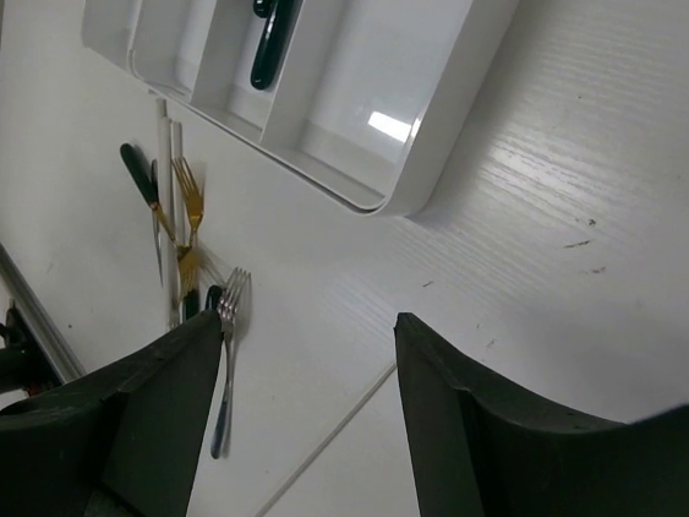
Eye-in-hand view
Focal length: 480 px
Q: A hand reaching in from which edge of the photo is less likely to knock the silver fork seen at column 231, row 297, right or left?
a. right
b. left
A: a
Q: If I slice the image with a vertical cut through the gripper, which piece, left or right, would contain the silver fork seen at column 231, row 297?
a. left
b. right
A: a
